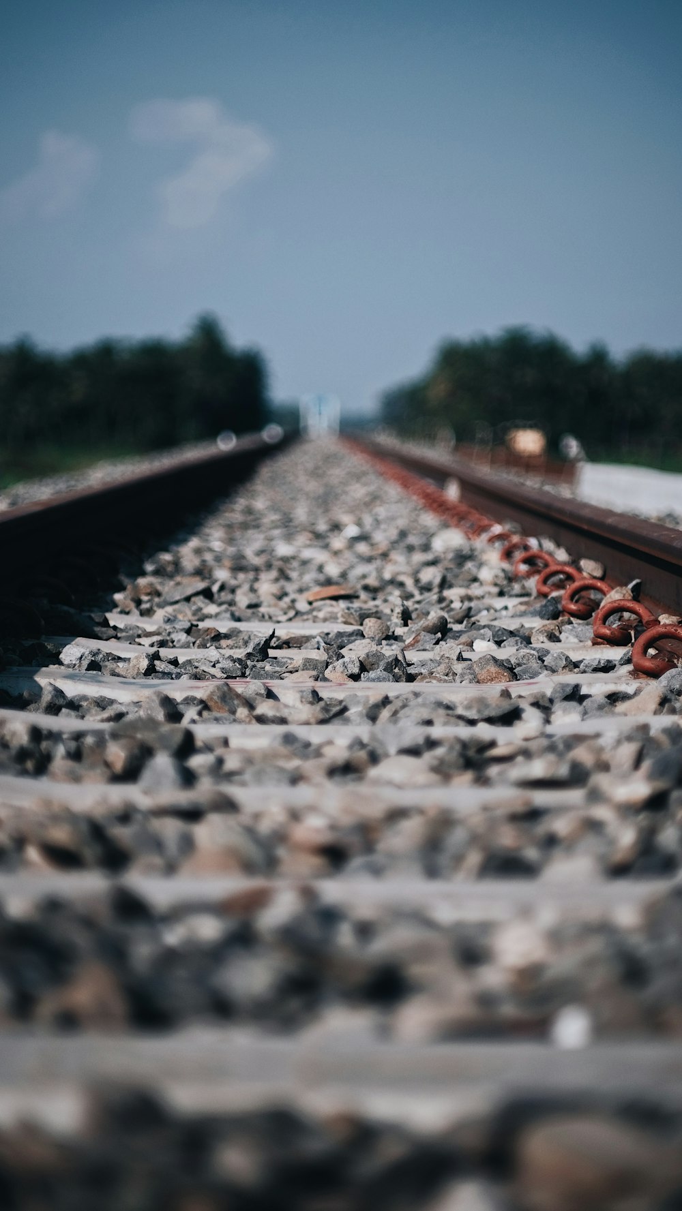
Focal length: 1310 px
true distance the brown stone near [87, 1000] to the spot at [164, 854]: 21.2 cm
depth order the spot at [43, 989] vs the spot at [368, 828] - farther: The spot at [368, 828]
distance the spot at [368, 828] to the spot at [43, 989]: 31.1 cm
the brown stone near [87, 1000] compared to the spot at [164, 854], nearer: The brown stone near [87, 1000]
